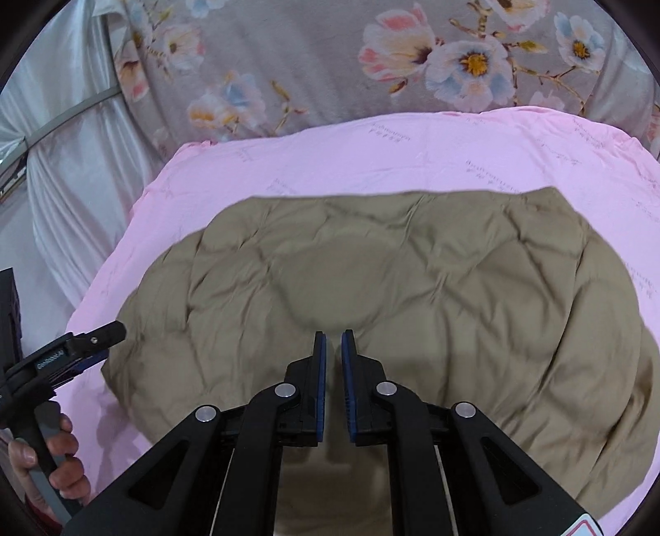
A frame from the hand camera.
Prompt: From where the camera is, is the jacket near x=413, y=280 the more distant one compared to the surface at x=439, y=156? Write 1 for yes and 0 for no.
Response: 0

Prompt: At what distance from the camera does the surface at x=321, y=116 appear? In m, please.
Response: About 0.557 m from the camera.

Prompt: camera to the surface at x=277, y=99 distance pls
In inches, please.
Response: Roughly 20.8 in.

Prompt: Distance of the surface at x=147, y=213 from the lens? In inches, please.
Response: Somewhere near 20.1 in.

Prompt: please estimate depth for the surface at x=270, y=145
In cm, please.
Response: It's 58.4 cm away.

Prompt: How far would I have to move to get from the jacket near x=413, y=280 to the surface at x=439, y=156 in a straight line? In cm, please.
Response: About 30.8 cm.

